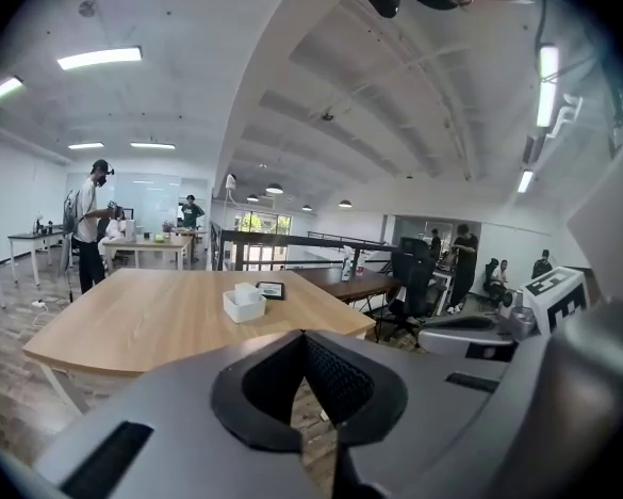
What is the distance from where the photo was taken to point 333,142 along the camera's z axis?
156.44 inches

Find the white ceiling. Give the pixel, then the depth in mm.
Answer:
(317,107), 2689 mm

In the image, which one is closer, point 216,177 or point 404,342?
point 404,342

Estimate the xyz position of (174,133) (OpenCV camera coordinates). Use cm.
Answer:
(-387.0, -333.5, 309.4)

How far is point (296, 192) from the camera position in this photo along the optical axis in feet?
21.766

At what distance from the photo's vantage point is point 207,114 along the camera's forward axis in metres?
2.720

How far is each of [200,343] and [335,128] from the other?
4.564 m

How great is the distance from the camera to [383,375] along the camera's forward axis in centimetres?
4.8

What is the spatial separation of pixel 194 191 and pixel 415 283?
19.199 ft

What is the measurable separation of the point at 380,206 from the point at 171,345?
662.0cm

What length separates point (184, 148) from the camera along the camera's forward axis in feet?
11.920

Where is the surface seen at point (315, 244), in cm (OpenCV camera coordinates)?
(4.1, -4.6, 153.5)

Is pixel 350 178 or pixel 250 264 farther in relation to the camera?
pixel 350 178

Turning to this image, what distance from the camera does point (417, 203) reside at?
4977 millimetres

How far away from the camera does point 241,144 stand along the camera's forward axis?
3.995m

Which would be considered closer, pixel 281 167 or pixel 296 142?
pixel 296 142

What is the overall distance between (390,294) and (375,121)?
11.530ft

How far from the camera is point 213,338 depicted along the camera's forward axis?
37.5 centimetres
